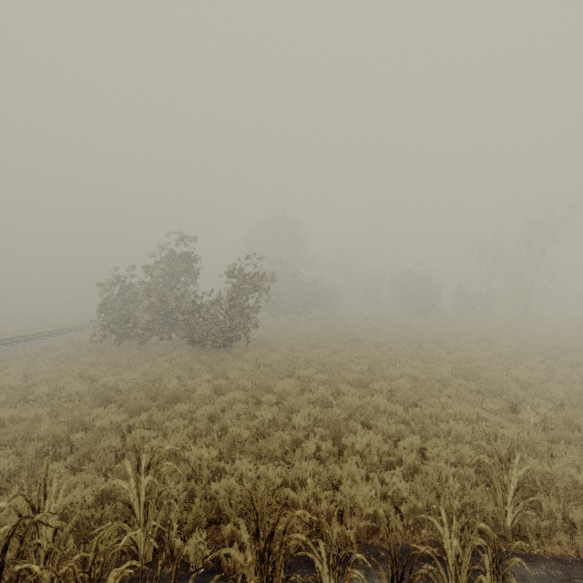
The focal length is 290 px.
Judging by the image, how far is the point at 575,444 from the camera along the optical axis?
20.2ft

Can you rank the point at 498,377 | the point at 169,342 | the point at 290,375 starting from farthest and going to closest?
the point at 169,342, the point at 290,375, the point at 498,377

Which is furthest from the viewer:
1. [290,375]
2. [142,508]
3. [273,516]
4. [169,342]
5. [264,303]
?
[264,303]

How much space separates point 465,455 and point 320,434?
9.71 ft

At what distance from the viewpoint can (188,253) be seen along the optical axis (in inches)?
665

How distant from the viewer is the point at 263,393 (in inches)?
372

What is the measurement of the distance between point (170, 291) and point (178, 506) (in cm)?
1411

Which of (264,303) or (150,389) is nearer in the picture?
(150,389)

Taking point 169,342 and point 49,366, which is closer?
point 49,366

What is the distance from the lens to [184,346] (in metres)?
19.1

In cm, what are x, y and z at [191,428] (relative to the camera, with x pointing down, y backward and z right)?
(318, -677, -232)

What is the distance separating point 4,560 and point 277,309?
113ft

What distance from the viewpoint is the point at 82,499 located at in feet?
15.0

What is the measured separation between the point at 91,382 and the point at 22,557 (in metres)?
10.9

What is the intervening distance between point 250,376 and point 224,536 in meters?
6.42

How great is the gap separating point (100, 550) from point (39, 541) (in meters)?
1.43

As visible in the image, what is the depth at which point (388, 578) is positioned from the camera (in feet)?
12.1

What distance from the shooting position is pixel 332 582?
2.65m

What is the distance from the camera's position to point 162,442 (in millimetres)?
6184

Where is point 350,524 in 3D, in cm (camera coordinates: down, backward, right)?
(341, -427, 86)

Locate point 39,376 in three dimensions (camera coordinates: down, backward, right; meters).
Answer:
(3.25, -11.12, -9.61)
